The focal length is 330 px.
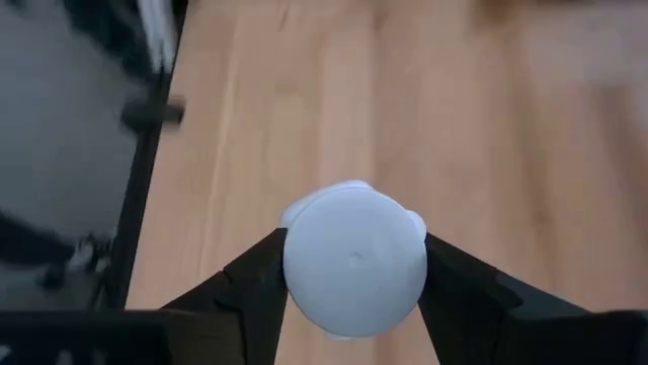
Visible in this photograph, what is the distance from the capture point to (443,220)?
0.263 metres

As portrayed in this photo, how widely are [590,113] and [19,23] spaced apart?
586 millimetres

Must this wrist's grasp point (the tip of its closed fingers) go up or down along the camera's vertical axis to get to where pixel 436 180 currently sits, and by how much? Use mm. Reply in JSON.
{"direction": "up", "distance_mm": 22}

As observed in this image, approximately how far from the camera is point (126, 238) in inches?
10.84

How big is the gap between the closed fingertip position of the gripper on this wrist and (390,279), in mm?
23

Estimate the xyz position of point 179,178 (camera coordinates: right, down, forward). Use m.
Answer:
(-0.125, -0.005, 0.290)

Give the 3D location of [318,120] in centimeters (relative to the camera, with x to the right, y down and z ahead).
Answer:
(-0.3, -5.8, 29.8)

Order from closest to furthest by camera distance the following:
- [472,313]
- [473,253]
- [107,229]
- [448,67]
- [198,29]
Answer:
1. [472,313]
2. [473,253]
3. [107,229]
4. [448,67]
5. [198,29]

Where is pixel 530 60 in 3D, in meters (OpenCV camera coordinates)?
(0.194, -0.115, 0.302)

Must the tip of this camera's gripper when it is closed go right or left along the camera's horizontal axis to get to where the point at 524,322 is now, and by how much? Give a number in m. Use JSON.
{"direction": "right", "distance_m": 0.023}

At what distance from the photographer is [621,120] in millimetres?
278

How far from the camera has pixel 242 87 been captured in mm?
315

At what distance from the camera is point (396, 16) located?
328 millimetres

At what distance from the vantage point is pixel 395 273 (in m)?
0.089

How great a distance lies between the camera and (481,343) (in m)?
0.066

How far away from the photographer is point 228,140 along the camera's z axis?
298mm

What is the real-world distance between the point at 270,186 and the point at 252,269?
20.9 centimetres

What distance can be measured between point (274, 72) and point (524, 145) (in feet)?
0.766

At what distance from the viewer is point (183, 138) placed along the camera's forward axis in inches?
11.89

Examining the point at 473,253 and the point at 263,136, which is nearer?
the point at 473,253

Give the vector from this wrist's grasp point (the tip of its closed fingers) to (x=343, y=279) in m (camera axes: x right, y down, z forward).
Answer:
(-0.005, 0.007, -0.021)

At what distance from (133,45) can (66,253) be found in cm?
21.6

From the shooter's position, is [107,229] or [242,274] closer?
[242,274]

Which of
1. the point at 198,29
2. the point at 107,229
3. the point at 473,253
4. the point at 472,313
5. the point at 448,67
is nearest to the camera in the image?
the point at 472,313

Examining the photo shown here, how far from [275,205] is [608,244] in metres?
0.259

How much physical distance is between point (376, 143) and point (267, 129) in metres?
0.098

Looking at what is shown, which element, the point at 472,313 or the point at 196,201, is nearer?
the point at 472,313
